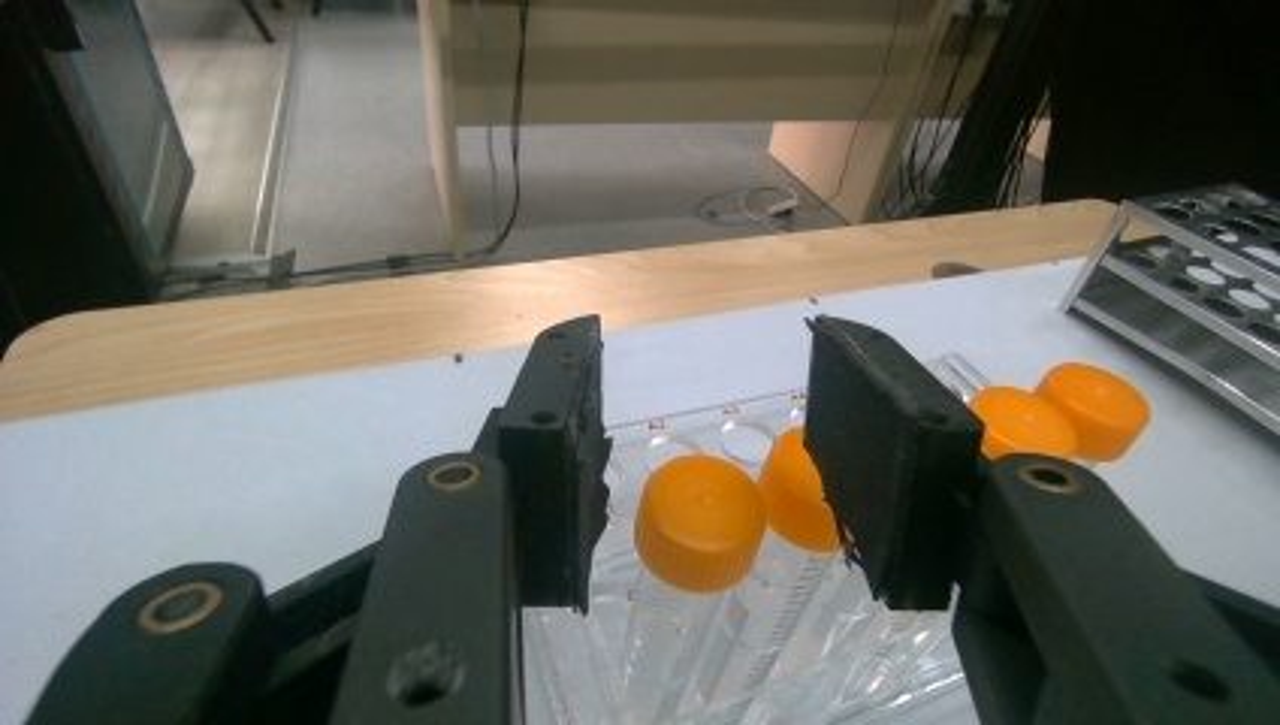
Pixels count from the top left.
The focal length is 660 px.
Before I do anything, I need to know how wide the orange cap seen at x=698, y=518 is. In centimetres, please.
2.0 cm
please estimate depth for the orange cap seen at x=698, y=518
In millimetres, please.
105 mm
